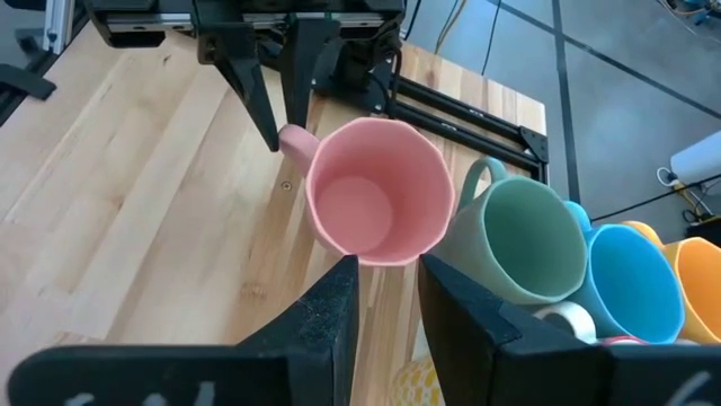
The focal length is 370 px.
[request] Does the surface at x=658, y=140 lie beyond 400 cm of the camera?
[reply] No
